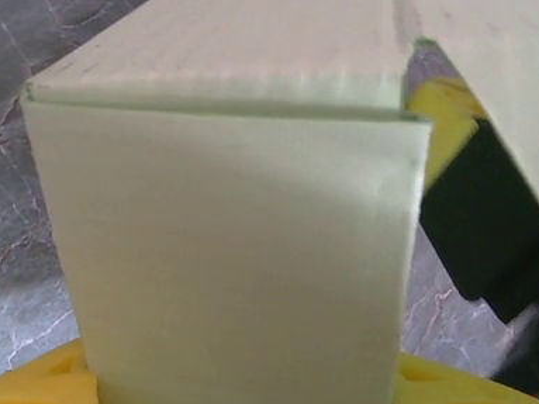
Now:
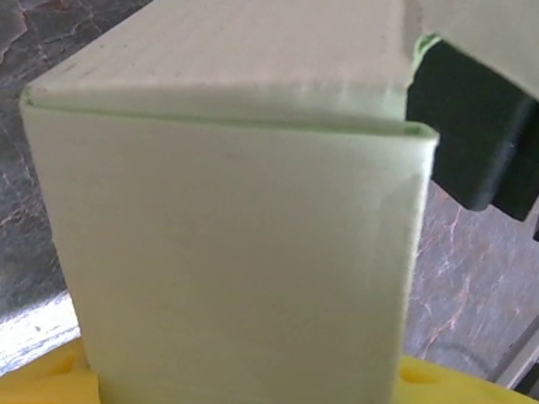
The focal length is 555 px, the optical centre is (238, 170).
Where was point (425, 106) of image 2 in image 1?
hidden
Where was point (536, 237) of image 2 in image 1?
moved
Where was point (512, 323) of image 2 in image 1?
out of view
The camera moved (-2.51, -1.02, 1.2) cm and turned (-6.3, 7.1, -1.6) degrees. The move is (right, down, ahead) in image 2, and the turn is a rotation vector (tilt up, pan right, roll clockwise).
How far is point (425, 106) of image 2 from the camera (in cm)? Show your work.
In image 1: hidden, so can't triangulate
Estimated depth ≈ 15.4 cm
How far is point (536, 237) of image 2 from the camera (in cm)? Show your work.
In image 1: it moved, so can't triangulate
Estimated depth ≈ 16.0 cm
